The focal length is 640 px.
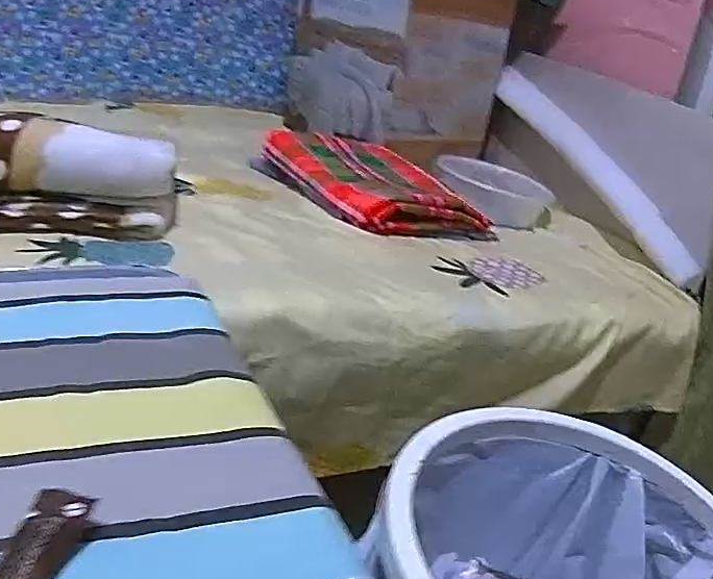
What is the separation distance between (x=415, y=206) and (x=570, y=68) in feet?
2.12

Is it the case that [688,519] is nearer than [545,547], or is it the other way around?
[688,519]

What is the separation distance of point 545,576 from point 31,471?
323 millimetres

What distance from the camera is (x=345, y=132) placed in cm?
135.9

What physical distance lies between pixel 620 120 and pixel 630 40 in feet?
0.69

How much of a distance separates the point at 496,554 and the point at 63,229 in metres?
0.57

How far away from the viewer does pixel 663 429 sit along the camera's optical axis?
100.9 cm

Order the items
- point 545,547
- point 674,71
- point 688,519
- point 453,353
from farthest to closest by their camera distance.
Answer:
point 674,71 → point 453,353 → point 545,547 → point 688,519

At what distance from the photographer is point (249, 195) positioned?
36.88 inches

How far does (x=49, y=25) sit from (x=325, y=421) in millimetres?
1098

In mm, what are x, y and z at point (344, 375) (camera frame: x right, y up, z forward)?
(-12, -87, 646)

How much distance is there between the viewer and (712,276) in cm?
96.7

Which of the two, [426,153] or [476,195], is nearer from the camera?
[476,195]

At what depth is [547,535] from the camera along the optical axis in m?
0.39

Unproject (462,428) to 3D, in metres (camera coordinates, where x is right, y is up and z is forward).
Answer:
(0.060, -0.077, 0.351)

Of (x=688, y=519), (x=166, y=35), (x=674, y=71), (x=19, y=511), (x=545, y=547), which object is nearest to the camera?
(x=19, y=511)

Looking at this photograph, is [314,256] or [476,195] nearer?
[314,256]

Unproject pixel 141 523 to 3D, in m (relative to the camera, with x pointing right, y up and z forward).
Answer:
(-0.087, -0.091, 0.235)

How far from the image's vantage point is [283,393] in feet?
2.03

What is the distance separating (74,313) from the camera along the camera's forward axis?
1.232 ft

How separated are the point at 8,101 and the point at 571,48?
4.026 feet

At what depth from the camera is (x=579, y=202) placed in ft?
4.11

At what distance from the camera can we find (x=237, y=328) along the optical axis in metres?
0.59
